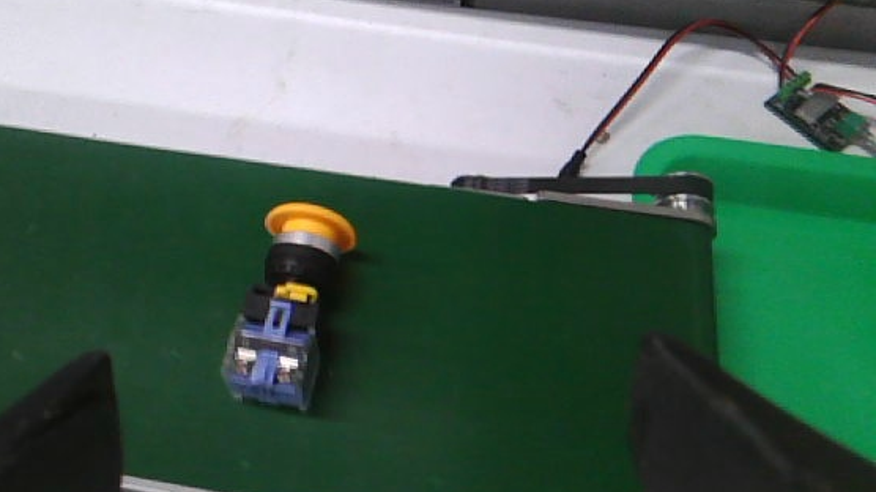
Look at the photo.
1. Bucketing x into two bins where bin 0 is the left half, which does the part of the small wired circuit board @ (x=815, y=112) fall in, column 1 or column 0?
(1) column 1
(2) column 0
(1) column 1
2. To centre the small wired circuit board @ (x=815, y=112), which direction would be productive to pan, left or right?
(1) left
(2) right
(2) right
